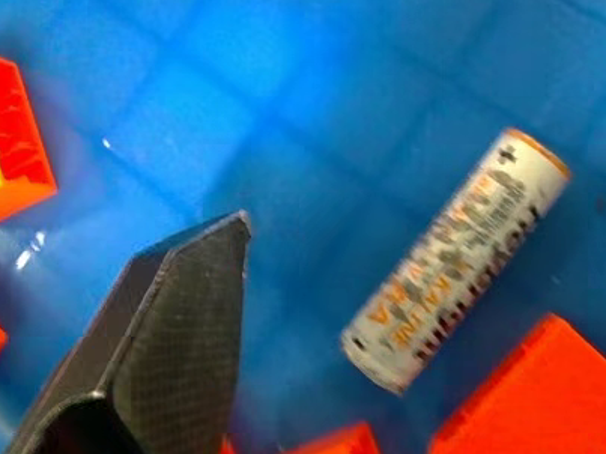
Q: How long is the battery (millimeters)?
A: 50 mm
Q: I'd like to know the width of the battery. Measure in millimeters.
A: 14 mm
Q: The battery — depth (millimeters)?
A: 103 mm
